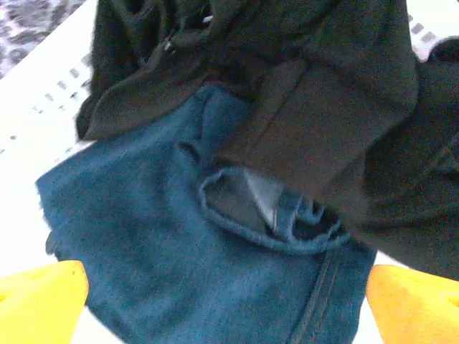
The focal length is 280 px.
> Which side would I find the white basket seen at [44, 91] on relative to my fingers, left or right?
Easy: left.
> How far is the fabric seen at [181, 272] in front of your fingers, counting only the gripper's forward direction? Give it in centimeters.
Still 5.7 centimeters.
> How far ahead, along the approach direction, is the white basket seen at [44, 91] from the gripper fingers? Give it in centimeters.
9.7 centimeters forward.
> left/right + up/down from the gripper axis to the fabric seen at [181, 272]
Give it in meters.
The in-plane displacement from the gripper axis to the fabric seen at [181, 272] amounts to 0.028 meters to the left and 0.056 meters down.
